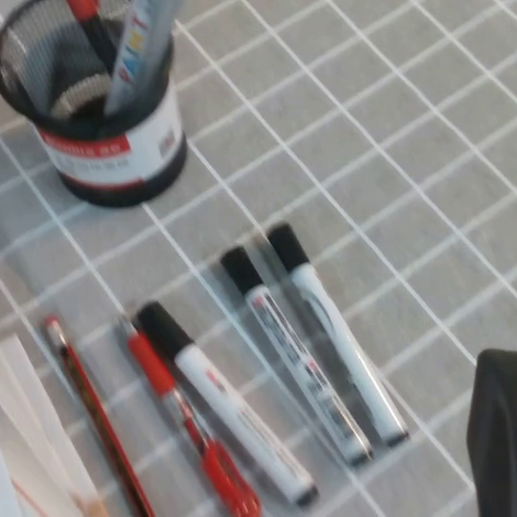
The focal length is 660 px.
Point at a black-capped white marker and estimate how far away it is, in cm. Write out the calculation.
Position in the image: (391, 426)
Edge pixels: (277, 226), (399, 441)
Apparent size = sqrt((399 - 277)^2 + (441 - 226)^2) = 247 px
True size: about 14.2 cm
Distance from the camera = focal length * true size / apparent size = 660 * 14.2 / 247 = 37.9 cm
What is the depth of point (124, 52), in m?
0.33
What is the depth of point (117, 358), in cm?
38.3
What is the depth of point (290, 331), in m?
0.38
